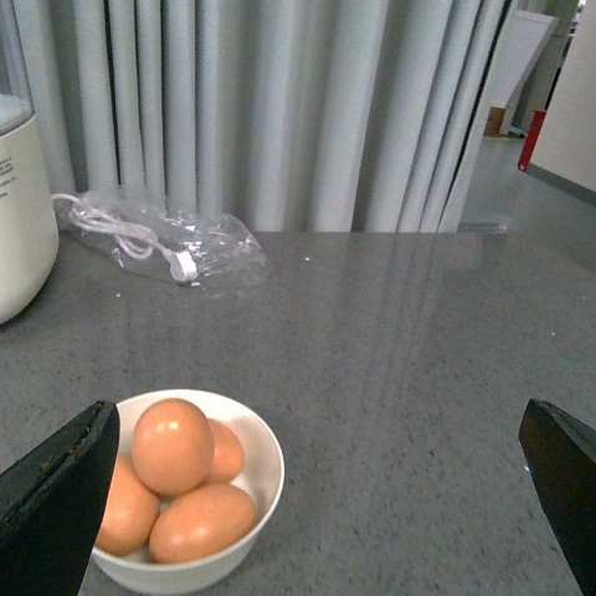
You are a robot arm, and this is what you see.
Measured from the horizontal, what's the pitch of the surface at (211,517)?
about 9 deg
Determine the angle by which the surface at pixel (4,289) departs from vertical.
about 3 deg
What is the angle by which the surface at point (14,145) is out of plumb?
about 5 deg
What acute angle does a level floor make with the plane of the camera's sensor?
about 61 deg
